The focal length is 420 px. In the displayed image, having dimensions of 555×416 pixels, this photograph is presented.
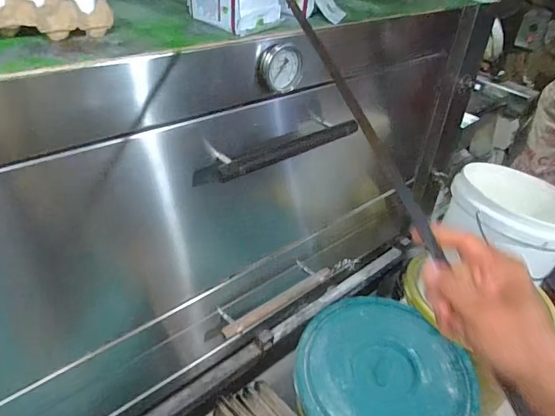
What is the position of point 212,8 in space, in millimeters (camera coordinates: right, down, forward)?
(-103, -315, 669)

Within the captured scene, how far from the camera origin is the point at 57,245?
4.440 ft

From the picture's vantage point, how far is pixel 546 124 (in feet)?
5.99

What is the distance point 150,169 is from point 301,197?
2.016 feet

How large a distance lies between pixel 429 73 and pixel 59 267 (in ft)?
4.20

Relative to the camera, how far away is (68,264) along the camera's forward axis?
53.94 inches

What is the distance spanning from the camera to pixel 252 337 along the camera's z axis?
1116 millimetres

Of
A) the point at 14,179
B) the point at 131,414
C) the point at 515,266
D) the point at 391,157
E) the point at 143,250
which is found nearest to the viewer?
the point at 515,266

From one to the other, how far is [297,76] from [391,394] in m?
0.75

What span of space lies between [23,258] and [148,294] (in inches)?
17.41

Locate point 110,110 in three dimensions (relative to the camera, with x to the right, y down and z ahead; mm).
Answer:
(-416, -244, 1070)

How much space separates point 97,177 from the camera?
1.51 m

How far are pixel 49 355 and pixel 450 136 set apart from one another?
4.534 feet

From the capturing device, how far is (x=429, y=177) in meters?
1.37

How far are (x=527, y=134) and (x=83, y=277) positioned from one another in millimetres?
1943

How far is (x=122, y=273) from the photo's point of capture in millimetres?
1513

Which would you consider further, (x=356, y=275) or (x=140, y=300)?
(x=140, y=300)

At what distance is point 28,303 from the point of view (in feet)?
4.10

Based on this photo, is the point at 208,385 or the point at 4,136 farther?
the point at 4,136

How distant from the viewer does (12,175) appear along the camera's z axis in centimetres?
126.1

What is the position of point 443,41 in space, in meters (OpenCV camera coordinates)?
(0.465, -0.466, 1.155)

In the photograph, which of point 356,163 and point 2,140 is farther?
point 356,163

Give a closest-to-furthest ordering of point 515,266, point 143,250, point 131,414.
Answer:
point 515,266 < point 131,414 < point 143,250
